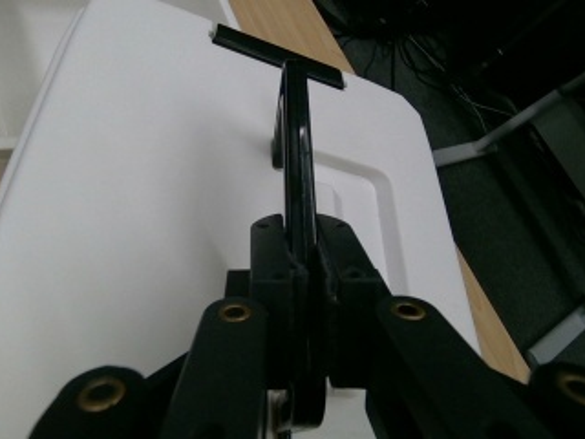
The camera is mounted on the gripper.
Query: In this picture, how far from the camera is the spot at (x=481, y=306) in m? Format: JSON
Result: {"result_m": 0.47}
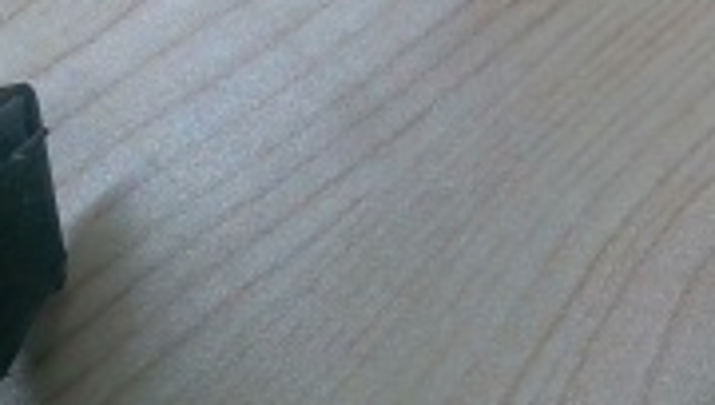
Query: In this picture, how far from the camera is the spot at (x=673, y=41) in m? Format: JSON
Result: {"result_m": 0.11}
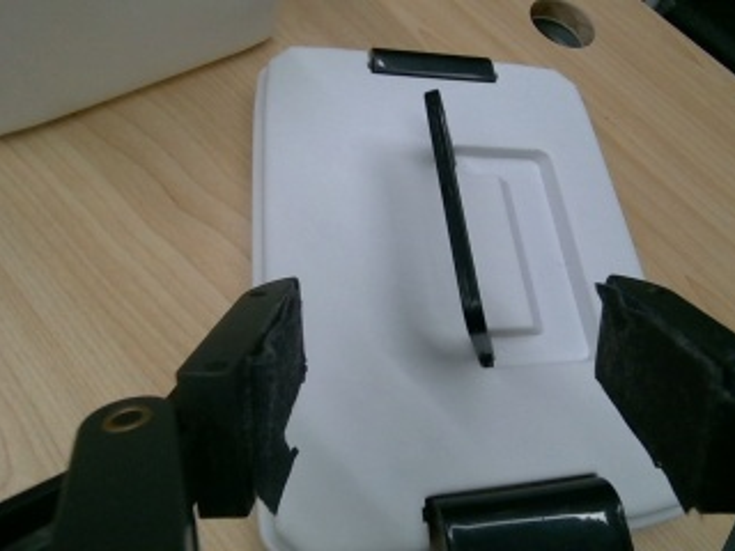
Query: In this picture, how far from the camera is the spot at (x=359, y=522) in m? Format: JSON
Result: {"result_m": 0.17}
